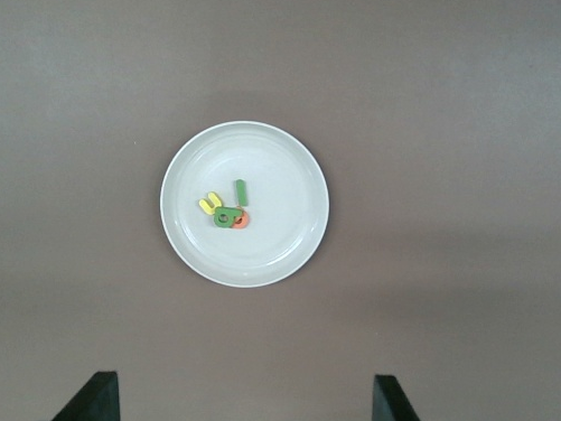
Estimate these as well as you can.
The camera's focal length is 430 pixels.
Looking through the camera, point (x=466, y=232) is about 54 cm away.
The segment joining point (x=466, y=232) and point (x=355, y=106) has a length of 21 cm.
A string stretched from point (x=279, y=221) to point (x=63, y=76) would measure 31 cm.
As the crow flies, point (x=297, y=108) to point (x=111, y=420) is 43 cm.
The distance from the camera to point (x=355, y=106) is 52 cm.
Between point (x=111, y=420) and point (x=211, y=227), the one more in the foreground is point (x=111, y=420).
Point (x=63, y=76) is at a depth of 51 cm.
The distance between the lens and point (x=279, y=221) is 54 cm.
